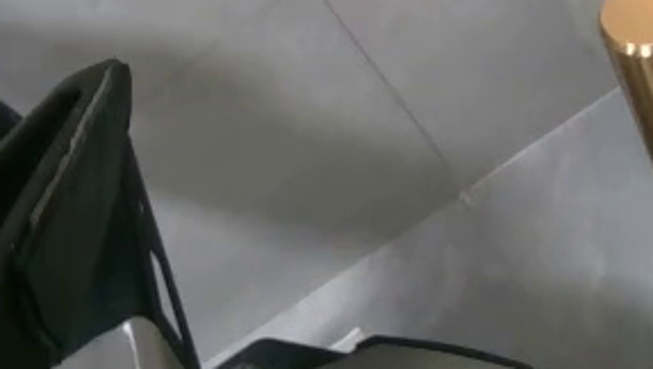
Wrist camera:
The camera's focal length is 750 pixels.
> Depth of point (328, 37) from the viewer? Use mm.
700 millimetres
> between point (189, 242) and point (365, 60) which is further from camera
point (189, 242)
> From the camera's point of view, is point (381, 212) or point (588, 42) farther away?
point (381, 212)
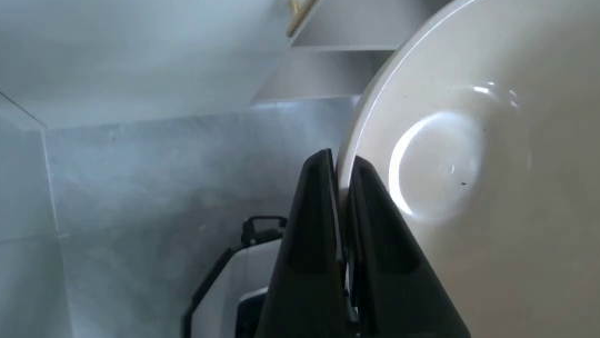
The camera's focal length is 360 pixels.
> Depth of point (551, 300) from the viewer? Use mm.
143 millimetres
> between point (512, 136) and point (290, 8) which is further from camera
point (290, 8)
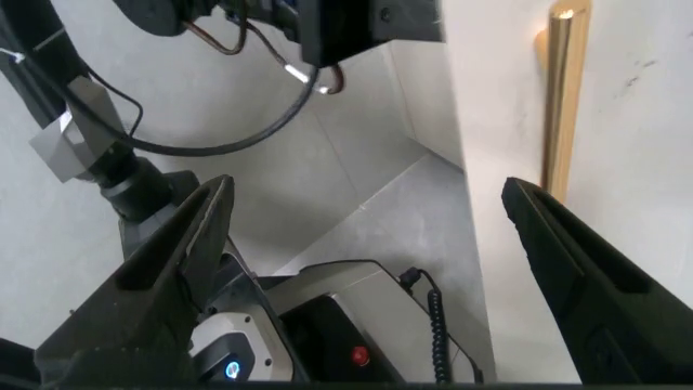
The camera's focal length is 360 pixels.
> Depth of point (248, 291) from the viewer? Use mm.
539 millimetres
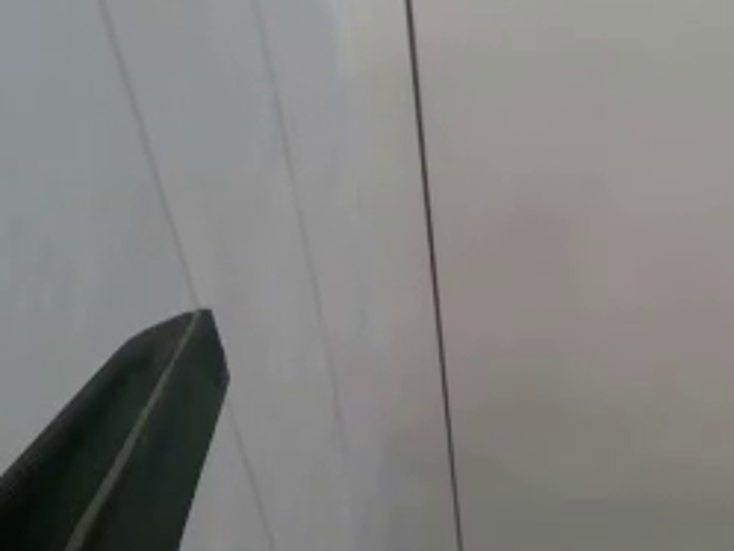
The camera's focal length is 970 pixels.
> Depth of point (36, 213) from the viewer? Use mm.
198 millimetres
